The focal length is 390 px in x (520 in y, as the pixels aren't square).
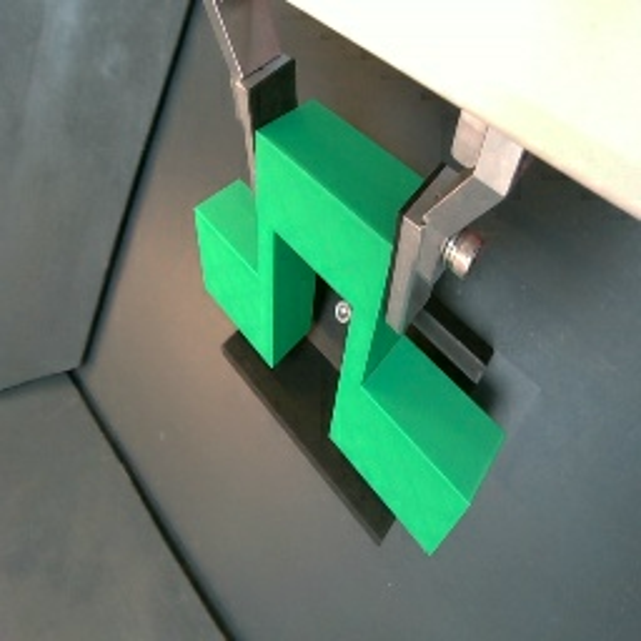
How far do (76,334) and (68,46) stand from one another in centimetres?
17.3

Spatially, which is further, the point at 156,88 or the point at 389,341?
the point at 156,88

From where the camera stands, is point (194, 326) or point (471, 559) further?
point (194, 326)

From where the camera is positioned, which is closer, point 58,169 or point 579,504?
point 579,504

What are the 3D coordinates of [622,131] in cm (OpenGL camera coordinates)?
(4.6, 2.1, -5.7)

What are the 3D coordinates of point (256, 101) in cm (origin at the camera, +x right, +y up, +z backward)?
(-2.0, 5.8, -13.8)

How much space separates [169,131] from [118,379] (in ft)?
0.537

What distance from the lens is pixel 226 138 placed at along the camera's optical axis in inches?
10.75

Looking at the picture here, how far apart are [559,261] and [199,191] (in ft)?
0.758

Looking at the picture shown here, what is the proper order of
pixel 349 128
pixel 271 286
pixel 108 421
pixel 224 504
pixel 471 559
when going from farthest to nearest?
pixel 108 421 → pixel 224 504 → pixel 471 559 → pixel 271 286 → pixel 349 128

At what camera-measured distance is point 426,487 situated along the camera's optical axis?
15.0cm

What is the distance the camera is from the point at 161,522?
31.9cm

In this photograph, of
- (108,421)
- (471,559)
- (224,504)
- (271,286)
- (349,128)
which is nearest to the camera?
(349,128)

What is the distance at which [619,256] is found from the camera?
172mm

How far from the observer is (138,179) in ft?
1.043

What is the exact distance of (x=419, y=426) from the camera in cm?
15.0

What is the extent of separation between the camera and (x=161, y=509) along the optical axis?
0.318m

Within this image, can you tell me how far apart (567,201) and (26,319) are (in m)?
0.396

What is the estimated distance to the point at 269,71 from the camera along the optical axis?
0.138 m

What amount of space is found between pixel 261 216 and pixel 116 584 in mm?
259

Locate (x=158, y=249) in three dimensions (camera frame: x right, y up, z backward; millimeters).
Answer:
(-122, 42, -309)

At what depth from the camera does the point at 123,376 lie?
0.335 m

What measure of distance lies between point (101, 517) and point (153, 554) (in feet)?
0.168
